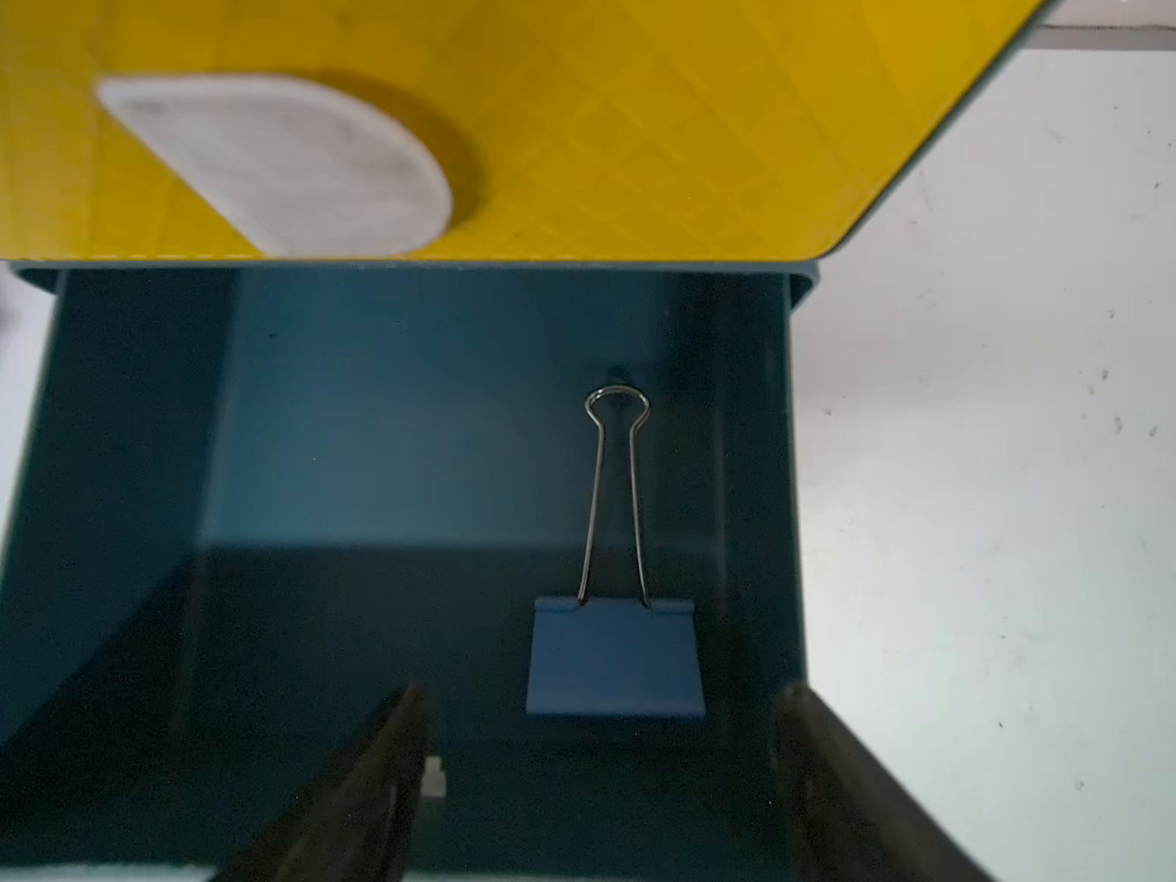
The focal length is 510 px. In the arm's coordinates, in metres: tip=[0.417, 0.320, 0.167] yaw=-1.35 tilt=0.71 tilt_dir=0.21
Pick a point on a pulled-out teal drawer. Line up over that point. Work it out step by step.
Pulled-out teal drawer: at (100, 483)
Where the gripper would land: (596, 621)
Error right in the image ≈ -0.130 m
Error up in the image ≈ 0.043 m
Image right, in the arm's axes = (cos(yaw), sin(yaw)) = (cos(-1.35), sin(-1.35)) = (0.219, -0.976)
Image up, in the arm's axes = (-sin(yaw), cos(yaw)) = (0.976, 0.219)
Move = error right * image right + error up * image up = -0.130 * (0.219, -0.976) + 0.043 * (0.976, 0.219) = (0.013, 0.136) m
Goal = tip + move = (0.417, 0.320) + (0.013, 0.136) = (0.430, 0.456) m
Distance to move = sqrt(0.013^2 + 0.136^2) = 0.137 m
Lined up before moving (within 0.02 m)? 0.137 >= 0.02, so no
